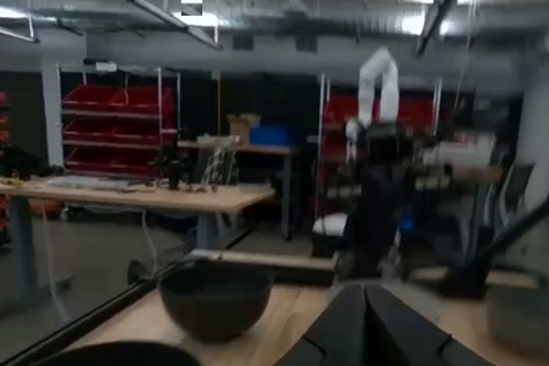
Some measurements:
Relative to the camera, the black bowl at [201, 311] sits at a depth of 51 centimeters.
The real-world width of the black bowl at [201, 311] is close to 13 centimeters.
